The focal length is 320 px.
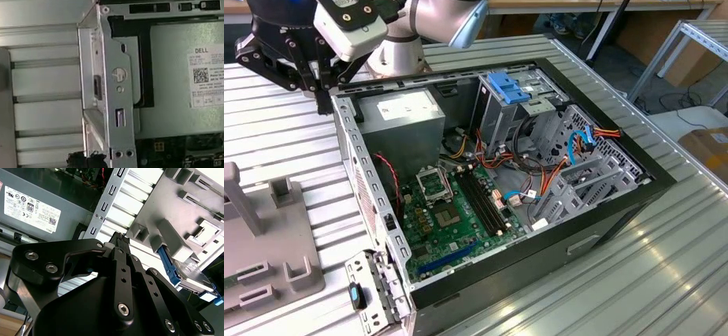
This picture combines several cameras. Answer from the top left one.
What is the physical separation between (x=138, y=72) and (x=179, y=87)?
36 mm

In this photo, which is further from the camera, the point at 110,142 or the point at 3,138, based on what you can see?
the point at 3,138

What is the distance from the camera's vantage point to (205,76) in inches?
9.08

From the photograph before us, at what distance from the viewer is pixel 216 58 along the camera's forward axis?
0.231 m

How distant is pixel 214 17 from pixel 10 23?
8.90 inches

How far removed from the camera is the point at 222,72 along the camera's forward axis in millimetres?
233

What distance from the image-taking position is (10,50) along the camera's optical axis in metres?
0.356

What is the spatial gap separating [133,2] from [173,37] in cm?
3.7

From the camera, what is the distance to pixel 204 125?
0.233 metres

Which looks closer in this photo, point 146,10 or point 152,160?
point 146,10

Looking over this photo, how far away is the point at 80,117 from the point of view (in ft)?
1.231

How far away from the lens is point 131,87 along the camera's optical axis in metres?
0.208

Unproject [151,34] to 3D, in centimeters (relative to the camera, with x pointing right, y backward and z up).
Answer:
(2.6, -22.1, 3.4)

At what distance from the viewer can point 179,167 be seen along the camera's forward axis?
38.0 centimetres

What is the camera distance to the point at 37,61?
0.362 meters

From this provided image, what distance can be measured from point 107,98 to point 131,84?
18mm

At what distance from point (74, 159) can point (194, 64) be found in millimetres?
110

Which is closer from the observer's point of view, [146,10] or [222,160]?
[146,10]

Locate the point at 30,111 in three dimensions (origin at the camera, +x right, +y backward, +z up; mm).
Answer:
(-93, -365, -31)

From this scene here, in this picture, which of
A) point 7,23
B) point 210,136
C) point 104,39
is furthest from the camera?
point 210,136

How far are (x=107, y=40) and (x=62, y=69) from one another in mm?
174

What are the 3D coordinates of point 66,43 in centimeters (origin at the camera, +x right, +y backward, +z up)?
(-5.3, -36.7, 4.6)

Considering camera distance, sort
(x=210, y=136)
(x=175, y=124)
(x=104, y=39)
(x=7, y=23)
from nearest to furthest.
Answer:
1. (x=104, y=39)
2. (x=175, y=124)
3. (x=7, y=23)
4. (x=210, y=136)
